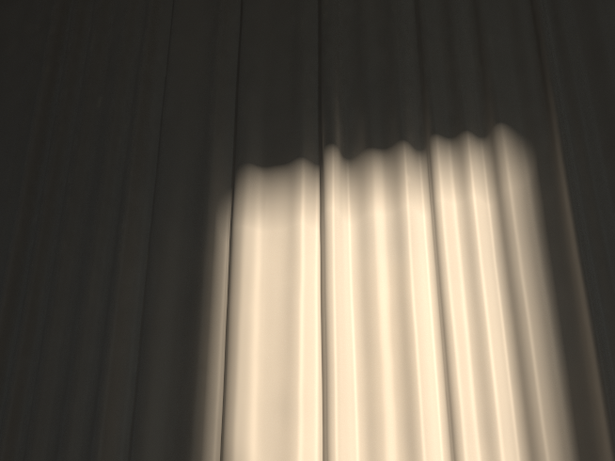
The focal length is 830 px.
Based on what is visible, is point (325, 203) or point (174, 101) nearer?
point (325, 203)

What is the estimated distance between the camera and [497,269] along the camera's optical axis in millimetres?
4508

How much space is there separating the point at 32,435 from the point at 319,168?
2.33 metres

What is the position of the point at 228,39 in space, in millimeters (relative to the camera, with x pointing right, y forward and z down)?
(-548, 5941, -1315)

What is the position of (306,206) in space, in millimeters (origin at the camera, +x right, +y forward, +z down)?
(-6, 5029, -141)

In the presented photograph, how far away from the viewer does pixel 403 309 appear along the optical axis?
4.48 m

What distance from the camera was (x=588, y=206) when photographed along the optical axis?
452 centimetres

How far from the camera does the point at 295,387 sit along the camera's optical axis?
4439mm

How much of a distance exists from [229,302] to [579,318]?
1953 mm

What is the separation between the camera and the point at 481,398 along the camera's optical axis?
412cm

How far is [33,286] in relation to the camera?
5.29 m

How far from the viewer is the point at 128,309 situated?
16.6ft

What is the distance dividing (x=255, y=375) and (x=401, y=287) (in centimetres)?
95

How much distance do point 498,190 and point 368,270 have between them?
873mm

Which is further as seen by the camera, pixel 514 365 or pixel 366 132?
pixel 366 132

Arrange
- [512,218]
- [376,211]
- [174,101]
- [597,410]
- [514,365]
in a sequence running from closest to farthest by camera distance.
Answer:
1. [597,410]
2. [514,365]
3. [512,218]
4. [376,211]
5. [174,101]

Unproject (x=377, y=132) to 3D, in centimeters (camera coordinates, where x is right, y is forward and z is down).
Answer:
(43, 517, -60)

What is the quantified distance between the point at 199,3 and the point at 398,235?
2564 mm

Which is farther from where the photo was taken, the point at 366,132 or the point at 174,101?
the point at 174,101

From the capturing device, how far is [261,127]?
17.9 feet

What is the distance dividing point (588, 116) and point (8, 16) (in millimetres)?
4498

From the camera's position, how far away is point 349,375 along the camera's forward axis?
4.42 metres

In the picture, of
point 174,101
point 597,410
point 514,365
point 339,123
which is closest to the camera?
point 597,410
